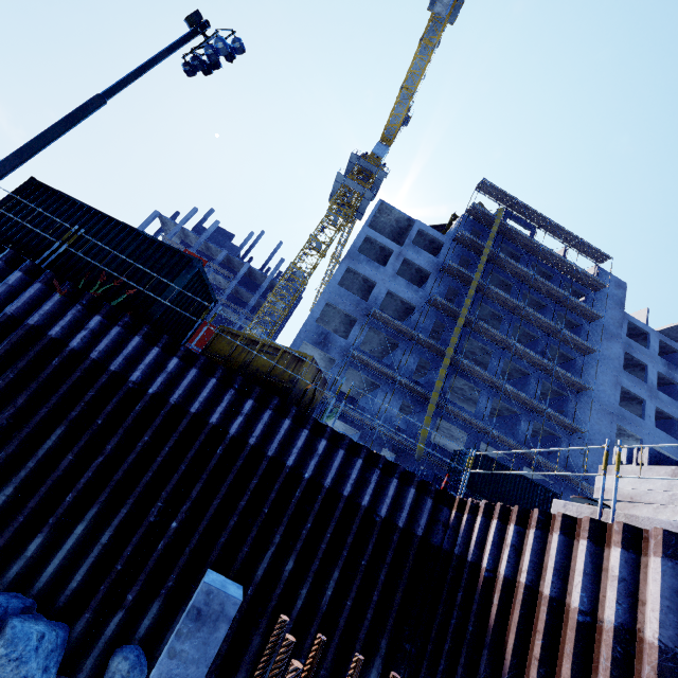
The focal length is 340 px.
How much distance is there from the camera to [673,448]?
31.2m

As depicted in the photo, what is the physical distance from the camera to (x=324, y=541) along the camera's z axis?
7.45 metres

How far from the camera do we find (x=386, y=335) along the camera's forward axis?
27.8m

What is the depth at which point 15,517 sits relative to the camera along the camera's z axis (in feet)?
20.8

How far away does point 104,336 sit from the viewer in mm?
7805

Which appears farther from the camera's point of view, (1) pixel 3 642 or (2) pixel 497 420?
(2) pixel 497 420

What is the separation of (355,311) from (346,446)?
20.1 meters

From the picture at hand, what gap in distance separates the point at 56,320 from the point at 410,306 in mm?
26564

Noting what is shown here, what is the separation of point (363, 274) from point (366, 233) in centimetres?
433

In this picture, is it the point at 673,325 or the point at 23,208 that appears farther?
the point at 673,325

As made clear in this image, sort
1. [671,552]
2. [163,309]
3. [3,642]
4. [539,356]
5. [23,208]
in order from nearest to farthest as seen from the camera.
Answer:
[671,552] < [3,642] < [163,309] < [23,208] < [539,356]

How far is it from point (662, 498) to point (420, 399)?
1932cm

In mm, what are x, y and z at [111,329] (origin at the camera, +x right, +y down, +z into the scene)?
(-5258, -208, 7844)

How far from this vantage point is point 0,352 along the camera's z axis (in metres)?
7.13

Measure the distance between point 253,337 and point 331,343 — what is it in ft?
51.9

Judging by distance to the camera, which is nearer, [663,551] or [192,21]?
[663,551]

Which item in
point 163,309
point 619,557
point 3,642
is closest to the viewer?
point 619,557

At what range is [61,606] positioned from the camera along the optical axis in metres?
6.07

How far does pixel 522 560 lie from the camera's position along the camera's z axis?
6.02 metres

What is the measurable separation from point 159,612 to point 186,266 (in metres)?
8.15

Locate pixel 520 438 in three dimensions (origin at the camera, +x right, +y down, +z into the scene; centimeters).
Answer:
(1481, 808, 2764)

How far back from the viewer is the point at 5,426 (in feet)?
22.2

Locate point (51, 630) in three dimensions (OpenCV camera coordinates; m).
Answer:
(-4.83, 4.90, 5.69)
